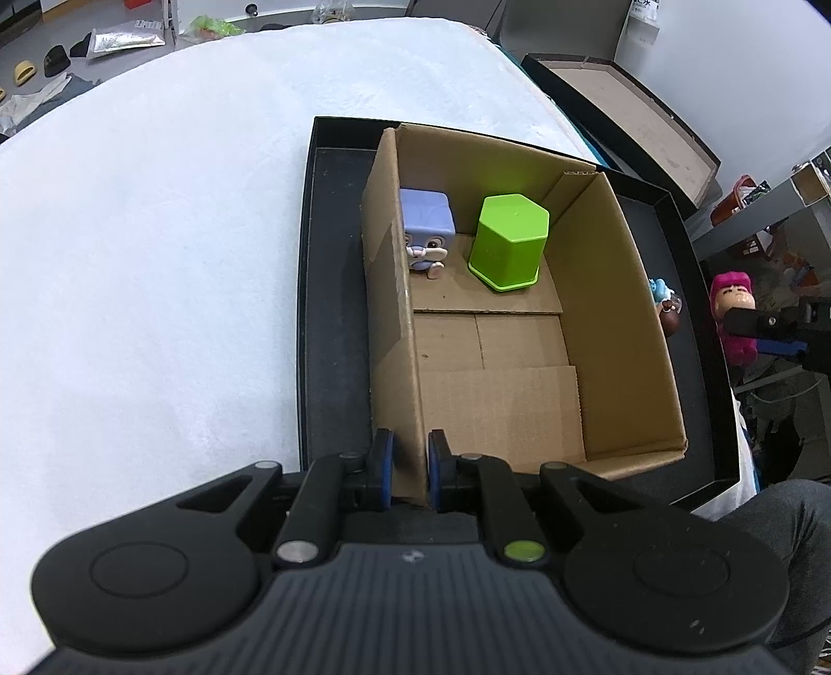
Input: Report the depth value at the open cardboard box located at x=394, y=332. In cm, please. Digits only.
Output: 16.6
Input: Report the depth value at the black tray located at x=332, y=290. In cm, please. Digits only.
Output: 25.9
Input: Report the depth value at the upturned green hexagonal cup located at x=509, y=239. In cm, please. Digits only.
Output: 23.5
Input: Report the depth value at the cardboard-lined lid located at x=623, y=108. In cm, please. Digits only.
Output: 55.8
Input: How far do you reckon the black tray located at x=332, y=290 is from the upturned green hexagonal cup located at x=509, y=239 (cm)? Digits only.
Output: 12.2
